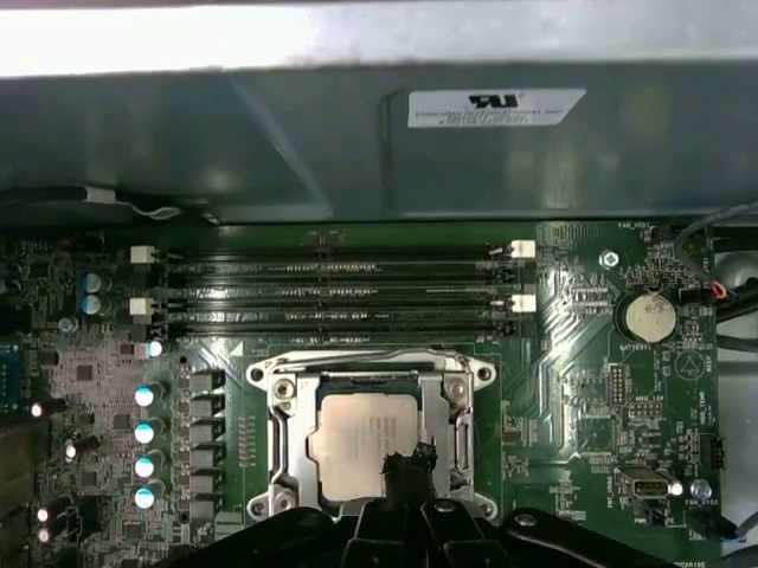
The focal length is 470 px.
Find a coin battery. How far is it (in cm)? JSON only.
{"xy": [648, 315], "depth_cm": 18.8}
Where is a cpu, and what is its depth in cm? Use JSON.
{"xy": [361, 441], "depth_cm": 18.8}
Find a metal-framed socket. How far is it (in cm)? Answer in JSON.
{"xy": [275, 441], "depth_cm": 19.2}
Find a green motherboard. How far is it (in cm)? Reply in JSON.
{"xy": [569, 392], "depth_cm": 19.4}
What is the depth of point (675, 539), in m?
0.19
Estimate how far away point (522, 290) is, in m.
0.18
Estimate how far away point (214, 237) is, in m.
0.20
